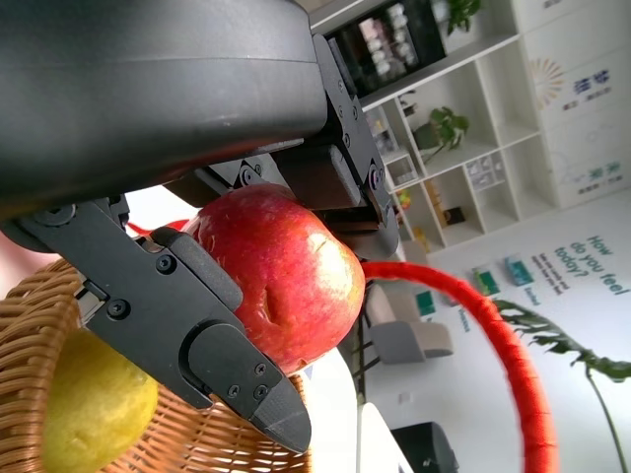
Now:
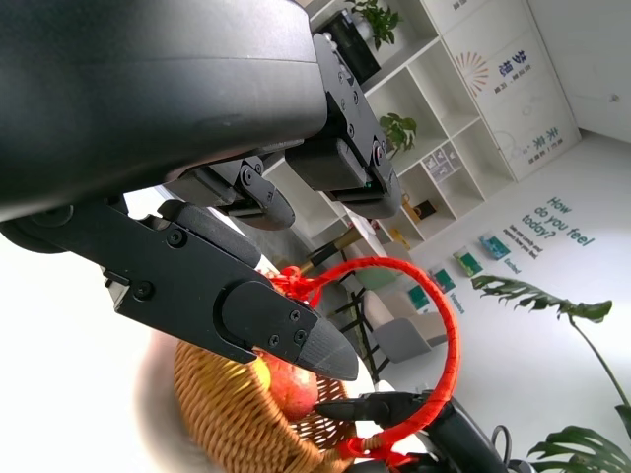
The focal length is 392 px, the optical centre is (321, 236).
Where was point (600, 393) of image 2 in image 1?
[597, 454]
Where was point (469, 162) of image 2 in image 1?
[514, 177]
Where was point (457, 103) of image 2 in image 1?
[519, 113]
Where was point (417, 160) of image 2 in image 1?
[460, 162]
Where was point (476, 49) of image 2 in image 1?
[556, 58]
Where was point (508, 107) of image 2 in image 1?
[572, 129]
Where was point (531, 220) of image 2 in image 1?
[565, 254]
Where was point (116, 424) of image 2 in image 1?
out of view
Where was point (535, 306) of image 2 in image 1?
[554, 348]
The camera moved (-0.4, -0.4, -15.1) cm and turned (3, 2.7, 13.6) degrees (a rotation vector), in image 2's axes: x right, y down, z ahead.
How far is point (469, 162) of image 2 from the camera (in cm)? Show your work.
Match in image 1: (514, 177)
Lens distortion: small
With the camera's turn undone = (514, 177) rotated by (-3, -2.7, -13.6) degrees = (474, 158)
Parallax in x = 474 − 469 = 5 px, too small to triangulate
Estimated depth ≈ 391.9 cm
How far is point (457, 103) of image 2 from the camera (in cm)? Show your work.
Match in image 1: (519, 113)
Lens distortion: small
With the camera's turn undone = (519, 113) rotated by (-3, -2.7, -13.6) degrees = (463, 98)
Parallax in x = 463 − 457 = 6 px, too small to triangulate
Estimated depth ≈ 365.9 cm
